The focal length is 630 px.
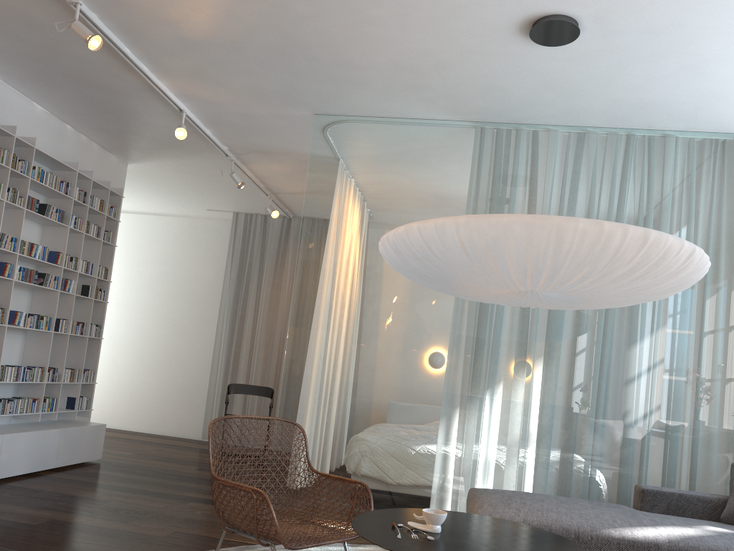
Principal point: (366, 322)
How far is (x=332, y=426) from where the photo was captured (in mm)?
4223

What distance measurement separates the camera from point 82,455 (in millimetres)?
5295

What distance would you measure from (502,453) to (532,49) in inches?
93.4

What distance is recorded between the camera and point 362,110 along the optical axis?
14.2ft

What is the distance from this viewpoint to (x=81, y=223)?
5217 mm

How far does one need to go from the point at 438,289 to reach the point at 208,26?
1.92m

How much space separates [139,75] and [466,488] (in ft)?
11.2

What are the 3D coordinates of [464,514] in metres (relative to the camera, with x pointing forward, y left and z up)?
(2.66, -0.41, -0.80)

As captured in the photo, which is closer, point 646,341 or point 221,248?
point 646,341

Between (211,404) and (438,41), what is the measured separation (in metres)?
5.28

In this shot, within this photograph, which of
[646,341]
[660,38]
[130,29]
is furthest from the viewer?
[646,341]

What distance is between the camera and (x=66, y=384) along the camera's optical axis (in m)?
5.42

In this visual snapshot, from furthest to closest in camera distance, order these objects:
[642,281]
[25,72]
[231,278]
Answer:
[231,278] > [25,72] > [642,281]

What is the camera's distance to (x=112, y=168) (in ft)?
19.5

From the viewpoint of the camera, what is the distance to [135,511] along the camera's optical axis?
3.99m

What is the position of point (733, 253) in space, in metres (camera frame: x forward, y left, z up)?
(3.96, -2.29, 0.43)

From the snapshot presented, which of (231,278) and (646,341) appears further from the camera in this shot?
(231,278)

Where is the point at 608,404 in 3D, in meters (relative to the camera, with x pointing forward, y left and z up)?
(3.97, -1.52, -0.51)

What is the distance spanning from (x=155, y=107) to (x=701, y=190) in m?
3.80

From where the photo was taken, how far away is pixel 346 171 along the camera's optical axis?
173 inches

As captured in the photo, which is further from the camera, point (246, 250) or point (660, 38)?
point (246, 250)

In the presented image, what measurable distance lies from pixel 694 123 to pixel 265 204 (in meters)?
4.51

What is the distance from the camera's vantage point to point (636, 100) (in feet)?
12.3
